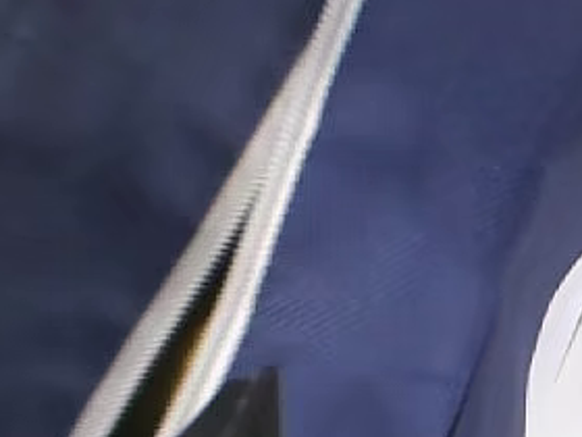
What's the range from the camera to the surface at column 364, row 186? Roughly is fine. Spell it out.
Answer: seven inches
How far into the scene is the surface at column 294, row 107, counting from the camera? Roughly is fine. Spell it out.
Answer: seven inches
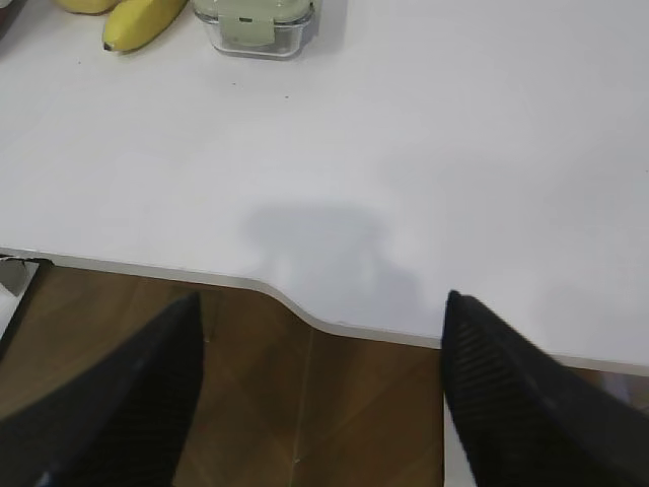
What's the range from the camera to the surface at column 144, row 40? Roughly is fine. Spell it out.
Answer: eighteen inches
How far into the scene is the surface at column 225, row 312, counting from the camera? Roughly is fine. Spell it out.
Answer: forty-five inches
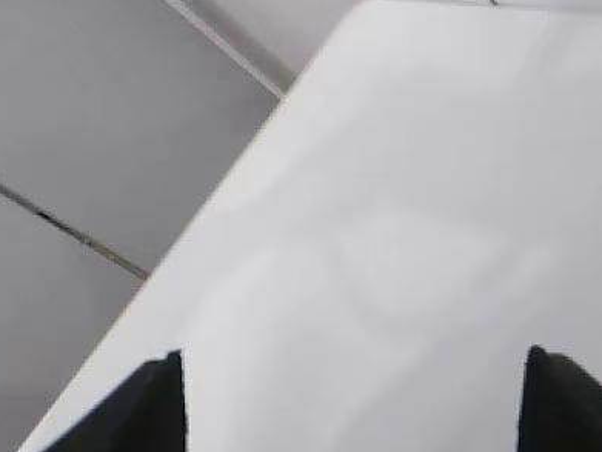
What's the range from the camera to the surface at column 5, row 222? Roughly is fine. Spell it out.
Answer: forty-one inches
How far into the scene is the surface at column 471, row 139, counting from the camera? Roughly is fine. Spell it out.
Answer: twenty inches
